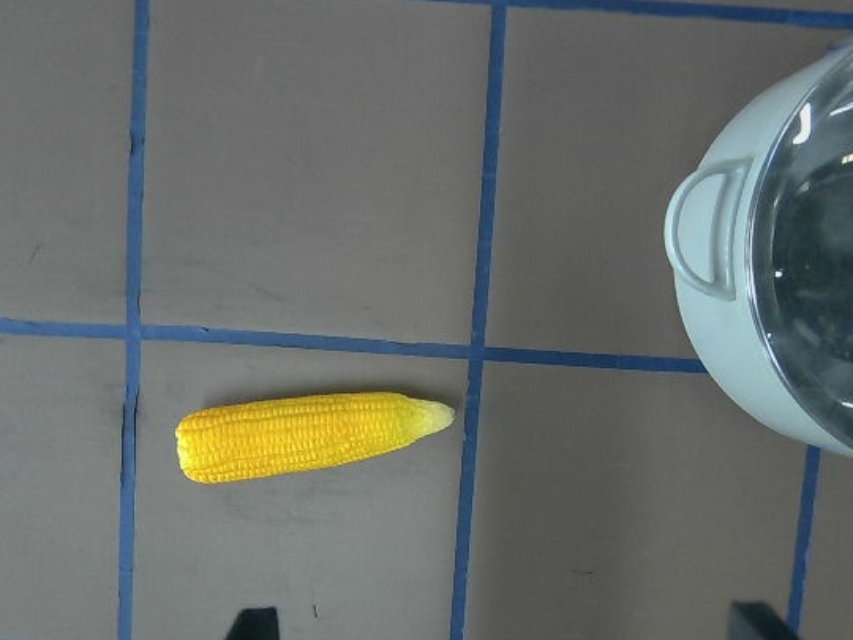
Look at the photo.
Which of the corn at pixel (269, 436) or the lid at pixel (844, 247) could be slid left, as the camera sees it, without getting any closer to the other? the corn
To set a cup at the far right of the pair in the image, next to which object should it go, the corn at pixel (269, 436) or the lid at pixel (844, 247)? the lid
Turn the image upside down: which of the corn at pixel (269, 436) or the lid at pixel (844, 247) would now appear higher? the corn
